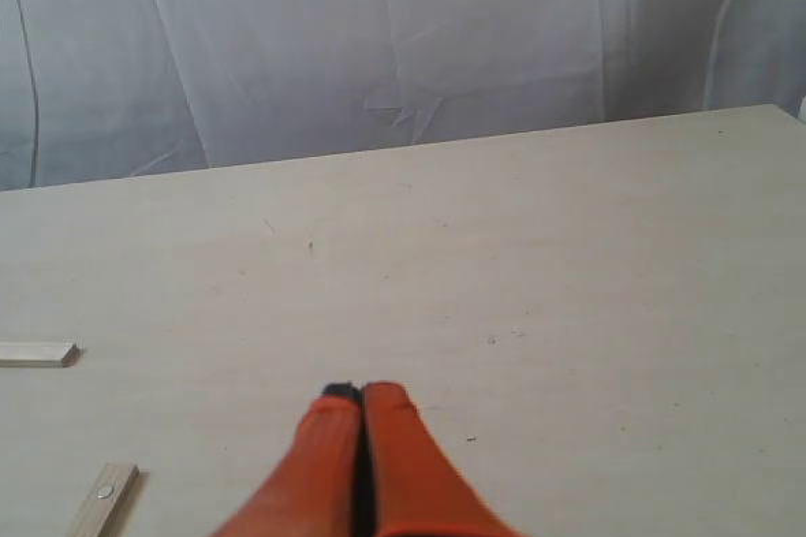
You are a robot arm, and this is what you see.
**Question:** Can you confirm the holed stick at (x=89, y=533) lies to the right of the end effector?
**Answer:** Nope

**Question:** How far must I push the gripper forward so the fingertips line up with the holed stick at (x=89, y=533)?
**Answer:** 0.174 metres in the pointing direction.

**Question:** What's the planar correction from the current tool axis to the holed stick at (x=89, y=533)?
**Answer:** Move the gripper 0.139 metres to the left and 0.182 metres down.

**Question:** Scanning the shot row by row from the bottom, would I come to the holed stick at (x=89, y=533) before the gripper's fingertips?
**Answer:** Yep.

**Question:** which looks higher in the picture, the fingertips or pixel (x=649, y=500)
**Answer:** The fingertips are higher in the picture.

